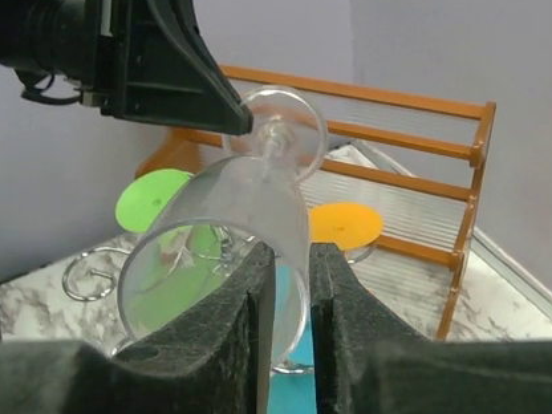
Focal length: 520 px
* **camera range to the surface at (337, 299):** 10 cm
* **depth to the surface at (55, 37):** 34 cm
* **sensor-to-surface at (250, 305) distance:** 10 cm
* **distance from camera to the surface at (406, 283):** 81 cm
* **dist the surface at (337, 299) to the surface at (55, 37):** 31 cm
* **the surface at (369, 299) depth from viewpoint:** 10 cm
